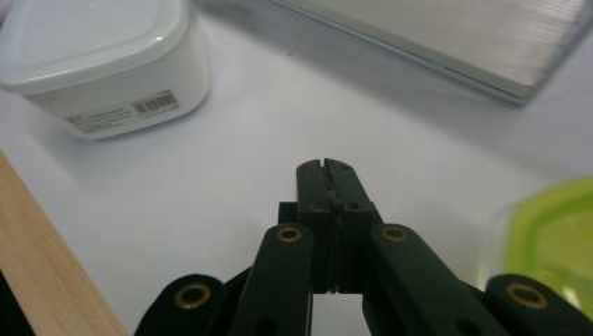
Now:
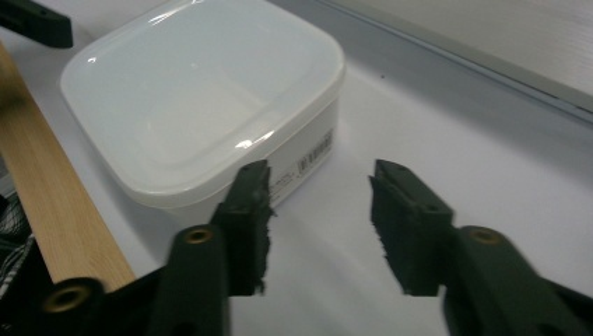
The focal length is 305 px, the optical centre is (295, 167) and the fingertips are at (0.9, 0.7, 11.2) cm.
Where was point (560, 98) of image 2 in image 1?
[432, 61]
